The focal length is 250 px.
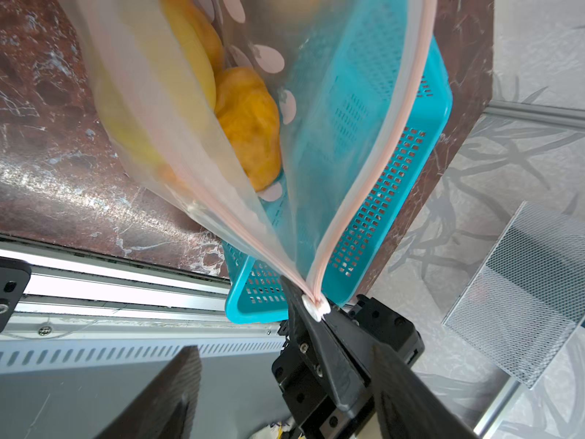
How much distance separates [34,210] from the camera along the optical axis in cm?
20.2

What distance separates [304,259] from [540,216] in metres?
0.71

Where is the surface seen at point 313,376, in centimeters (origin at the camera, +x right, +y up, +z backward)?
(1.5, -11.1, -18.6)

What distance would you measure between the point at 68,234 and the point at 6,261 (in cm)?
4.5

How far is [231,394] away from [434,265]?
65.3cm

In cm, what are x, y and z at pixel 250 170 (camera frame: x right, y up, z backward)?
(-3.3, 3.6, -19.0)

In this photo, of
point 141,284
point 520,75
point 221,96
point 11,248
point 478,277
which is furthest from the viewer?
point 520,75

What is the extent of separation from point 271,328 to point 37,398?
340 mm

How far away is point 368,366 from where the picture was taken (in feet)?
0.50

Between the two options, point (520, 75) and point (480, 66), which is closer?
point (480, 66)

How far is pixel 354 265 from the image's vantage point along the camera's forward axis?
1.446 feet

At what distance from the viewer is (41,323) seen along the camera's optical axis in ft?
0.78

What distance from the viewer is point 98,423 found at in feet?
1.08

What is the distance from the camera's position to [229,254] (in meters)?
0.30

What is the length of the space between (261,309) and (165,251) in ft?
0.44

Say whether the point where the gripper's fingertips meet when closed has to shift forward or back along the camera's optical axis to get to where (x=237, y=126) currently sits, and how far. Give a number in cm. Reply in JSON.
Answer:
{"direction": "forward", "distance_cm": 8.2}

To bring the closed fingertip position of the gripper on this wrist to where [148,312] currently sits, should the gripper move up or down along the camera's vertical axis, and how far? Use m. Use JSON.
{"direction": "down", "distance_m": 0.063}

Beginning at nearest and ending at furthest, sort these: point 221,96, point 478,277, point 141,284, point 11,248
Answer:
1. point 221,96
2. point 11,248
3. point 141,284
4. point 478,277

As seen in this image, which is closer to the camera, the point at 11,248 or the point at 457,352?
the point at 11,248

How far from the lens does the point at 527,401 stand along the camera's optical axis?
58.5 cm

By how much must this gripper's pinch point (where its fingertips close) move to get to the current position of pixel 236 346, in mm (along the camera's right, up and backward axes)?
(-103, -171, -361)

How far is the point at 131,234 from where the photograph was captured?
0.26 meters

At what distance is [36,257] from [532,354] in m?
0.86

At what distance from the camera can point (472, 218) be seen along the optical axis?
750 millimetres

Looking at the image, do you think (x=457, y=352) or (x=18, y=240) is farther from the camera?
(x=457, y=352)

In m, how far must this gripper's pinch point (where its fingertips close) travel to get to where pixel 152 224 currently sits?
0.24

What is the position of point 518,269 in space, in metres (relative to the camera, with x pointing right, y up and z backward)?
(0.520, -0.107, -0.583)
